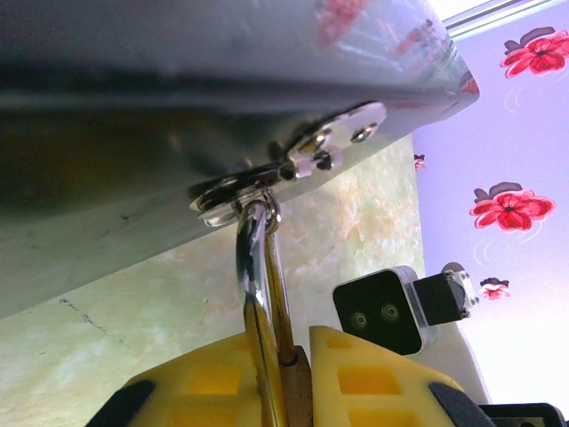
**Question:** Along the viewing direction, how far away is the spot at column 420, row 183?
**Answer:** About 68.6 cm.

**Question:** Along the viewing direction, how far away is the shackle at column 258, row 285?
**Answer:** About 6.5 cm.

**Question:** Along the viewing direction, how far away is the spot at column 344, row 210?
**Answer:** About 35.8 cm.

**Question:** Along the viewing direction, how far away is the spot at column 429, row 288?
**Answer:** About 17.3 cm.

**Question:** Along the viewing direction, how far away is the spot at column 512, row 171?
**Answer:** About 60.1 cm.

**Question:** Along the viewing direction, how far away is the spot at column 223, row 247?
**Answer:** About 21.0 cm.

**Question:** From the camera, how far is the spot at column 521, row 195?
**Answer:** About 58.8 cm.

